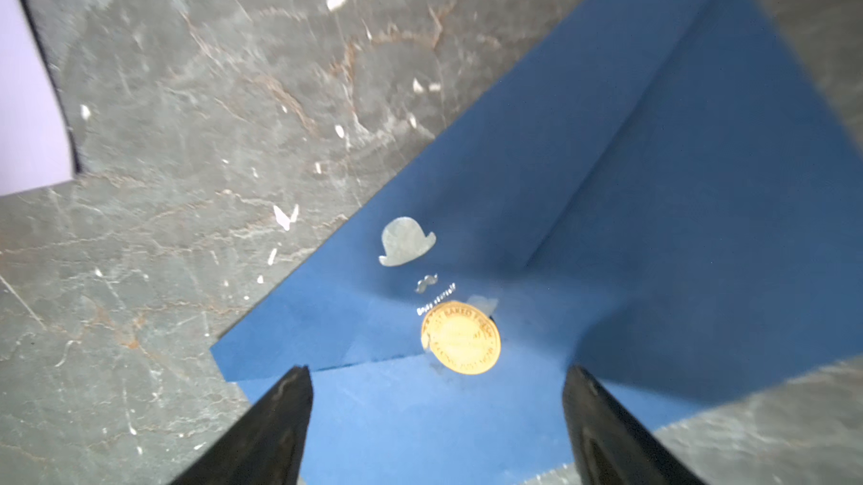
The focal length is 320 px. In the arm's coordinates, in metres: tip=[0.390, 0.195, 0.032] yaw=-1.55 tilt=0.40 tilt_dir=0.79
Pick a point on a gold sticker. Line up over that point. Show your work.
Gold sticker: pixel (460, 338)
Spot straight below the gripper: (458, 344)
Offset right in the picture ≈ 0.000 m
Offset up in the picture ≈ 0.003 m
Picture right, in the arm's axes = (cos(yaw), sin(yaw)) = (cos(-1.55), sin(-1.55)) = (0.021, -1.000)
Picture up, in the arm's axes = (-sin(yaw), cos(yaw)) = (1.000, 0.021)
Move = offset right · picture right + offset up · picture up = 0.000 · (0.021, -1.000) + 0.003 · (1.000, 0.021) = (0.003, 0.000) m
New position = tip + move = (0.390, 0.195) + (0.003, 0.000) = (0.393, 0.195) m
Length of the move = √(0.003² + 0.000²) = 0.003 m
Lined up already (within 0.02 m)? 0.003 < 0.02, so yes
